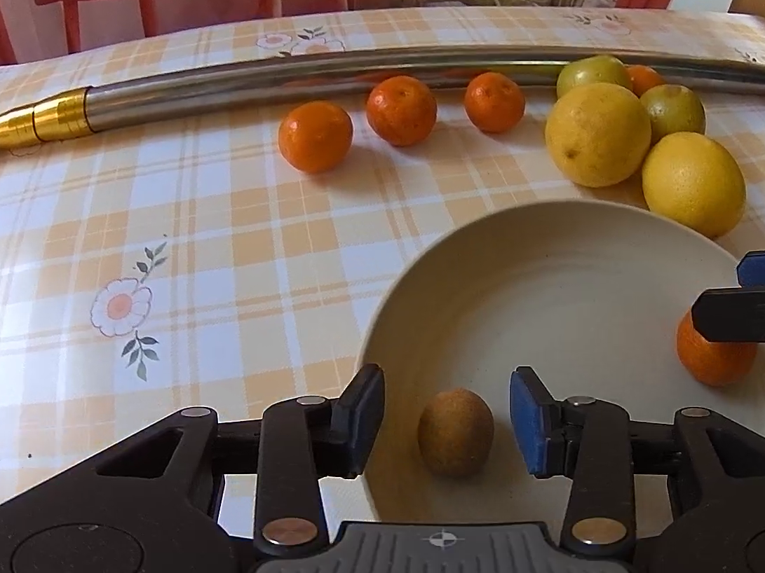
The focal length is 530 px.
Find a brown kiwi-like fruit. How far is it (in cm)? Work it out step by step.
Location: (455, 422)
Opposite edges: (417, 432), (493, 432)
Size in the image = 493 - 417 = 76 px
True size ≈ 2.5 cm
Distance from the camera = focal length · true size / size in the image = 530 · 2.5 / 76 = 17.4 cm
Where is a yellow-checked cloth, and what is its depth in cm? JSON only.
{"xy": [81, 289], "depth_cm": 20.2}
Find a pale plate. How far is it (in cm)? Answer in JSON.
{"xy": [576, 289], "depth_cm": 22.5}
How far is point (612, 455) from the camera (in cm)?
8.0
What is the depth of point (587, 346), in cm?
20.8
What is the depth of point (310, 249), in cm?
23.4
